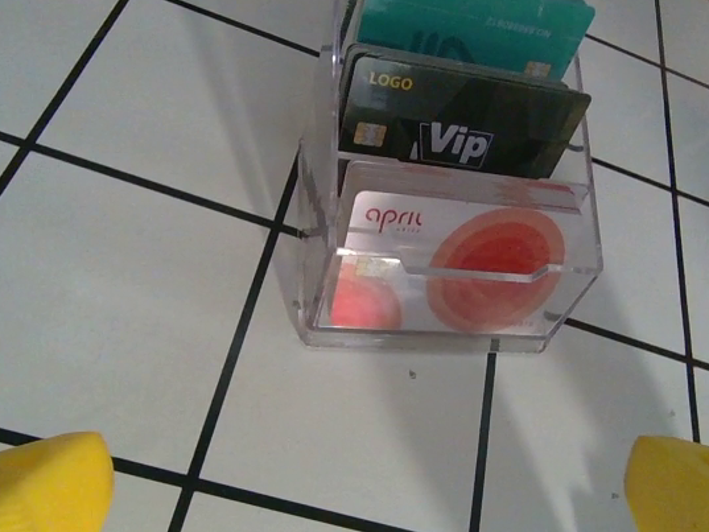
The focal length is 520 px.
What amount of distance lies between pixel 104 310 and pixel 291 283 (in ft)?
0.220

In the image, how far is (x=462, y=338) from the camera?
20.7cm

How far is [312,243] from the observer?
18.9cm

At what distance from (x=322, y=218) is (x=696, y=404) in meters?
0.190

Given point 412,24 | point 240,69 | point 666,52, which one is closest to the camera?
point 412,24

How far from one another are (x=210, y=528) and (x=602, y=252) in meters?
0.210

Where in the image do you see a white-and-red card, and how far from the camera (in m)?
(469,262), 0.184 m

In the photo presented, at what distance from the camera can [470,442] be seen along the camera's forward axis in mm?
196

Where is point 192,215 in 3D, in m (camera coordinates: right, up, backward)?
(-0.064, 0.020, -0.206)

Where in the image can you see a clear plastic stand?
[317, 328]

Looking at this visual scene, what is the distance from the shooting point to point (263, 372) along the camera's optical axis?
188mm

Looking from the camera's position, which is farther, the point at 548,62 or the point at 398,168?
the point at 548,62

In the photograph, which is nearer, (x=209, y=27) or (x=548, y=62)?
(x=548, y=62)

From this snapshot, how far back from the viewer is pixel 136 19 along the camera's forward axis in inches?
9.43

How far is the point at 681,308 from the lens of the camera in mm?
252

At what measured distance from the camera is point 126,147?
211 millimetres

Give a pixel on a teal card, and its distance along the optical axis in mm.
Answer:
(482,19), 193 mm

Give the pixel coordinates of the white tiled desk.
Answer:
(74,283)

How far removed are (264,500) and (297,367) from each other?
0.151 ft

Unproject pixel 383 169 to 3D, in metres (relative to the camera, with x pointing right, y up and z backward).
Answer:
(0.010, 0.032, -0.171)

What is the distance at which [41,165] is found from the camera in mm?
199

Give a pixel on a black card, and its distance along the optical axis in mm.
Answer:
(469,115), 191 mm
